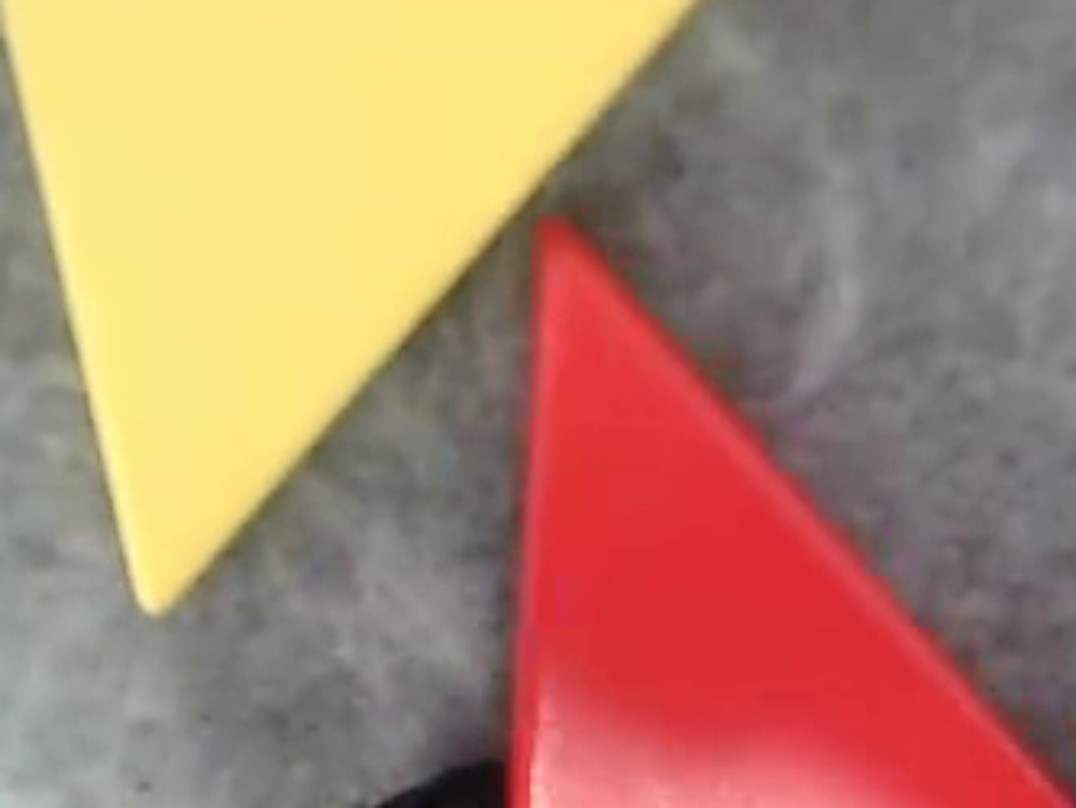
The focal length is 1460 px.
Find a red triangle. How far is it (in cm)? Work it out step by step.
Pixel: (718, 806)
Edge pixels: (511, 771), (1069, 799)
Size in the image = √((1069 - 511)² + (799 - 771)²) = 559 px
Actual size ≈ 4.1 cm
Depth = focal length · actual size / size in the image = 1460 · 4.1 / 559 = 10.7 cm
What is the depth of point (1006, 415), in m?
0.098
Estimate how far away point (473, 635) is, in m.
0.108
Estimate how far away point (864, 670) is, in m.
0.102
